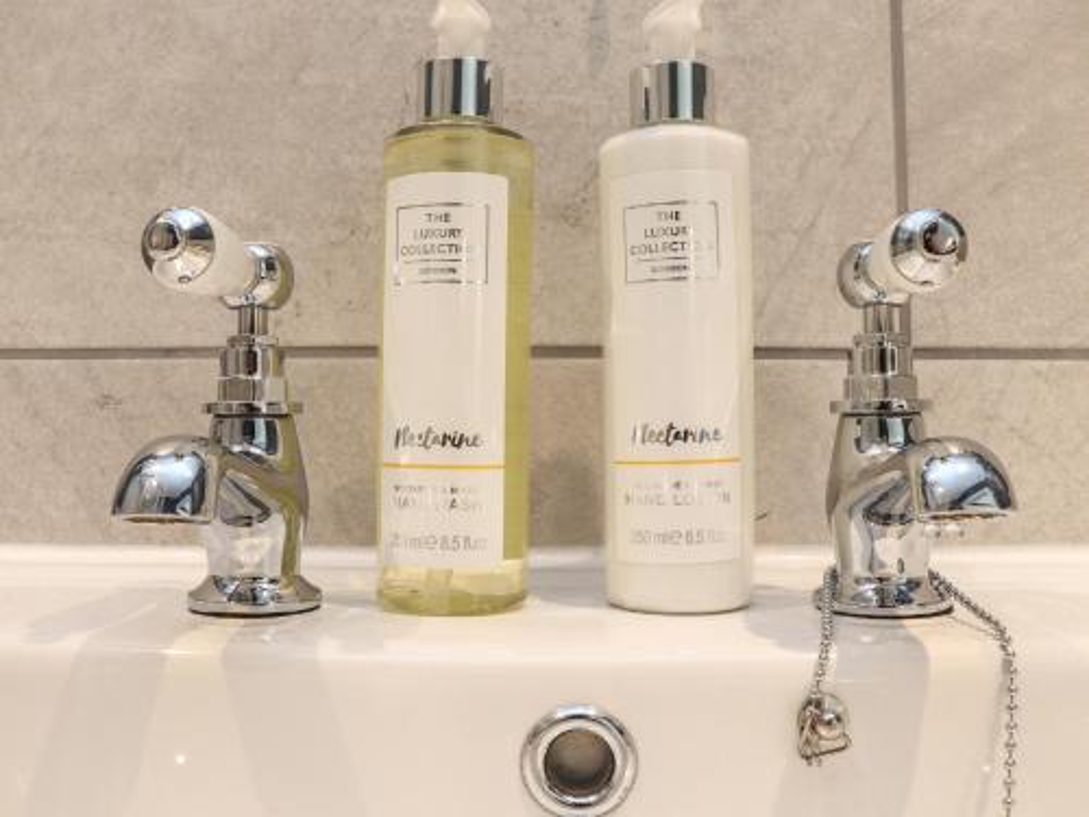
Need depth of the silver faucet seen at (240,434) from the camera.

Approx. 48.2 cm

Depth reading at the white label seen at (445,369)?

Approx. 47.3 cm

How far off is point (876,676) from point (68,173)?

Approx. 35.3 cm

